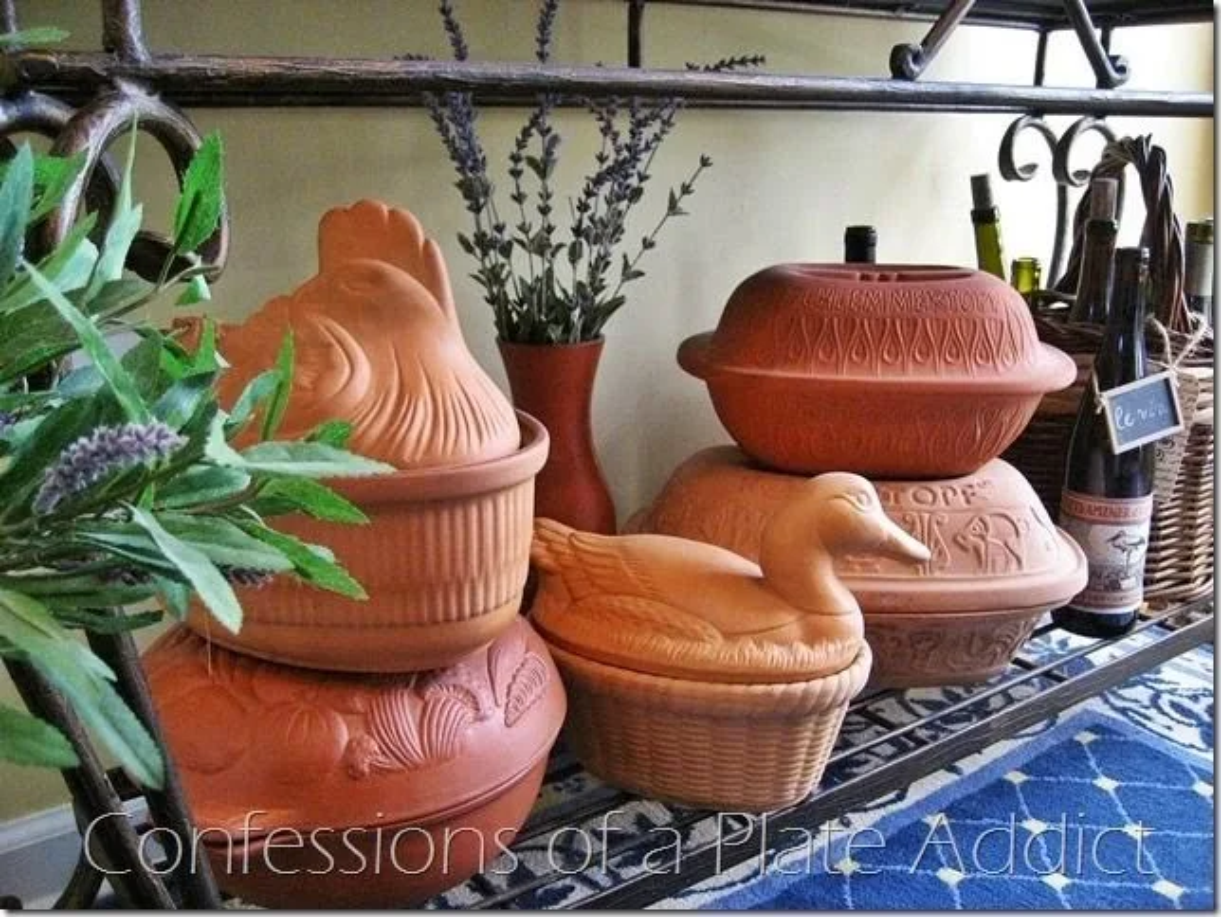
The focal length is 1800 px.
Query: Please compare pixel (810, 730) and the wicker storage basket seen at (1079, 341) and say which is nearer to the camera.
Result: Pixel (810, 730).
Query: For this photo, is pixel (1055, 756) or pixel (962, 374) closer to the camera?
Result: Pixel (962, 374).
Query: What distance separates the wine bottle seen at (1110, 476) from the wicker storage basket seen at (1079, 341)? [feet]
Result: 0.4 feet.
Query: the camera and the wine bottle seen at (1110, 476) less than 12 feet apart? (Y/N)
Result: Y.
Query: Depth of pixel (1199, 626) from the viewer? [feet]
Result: 5.4 feet.
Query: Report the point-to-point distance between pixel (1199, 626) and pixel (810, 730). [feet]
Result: 1.9 feet.
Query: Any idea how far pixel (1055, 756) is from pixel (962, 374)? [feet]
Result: 1.6 feet.
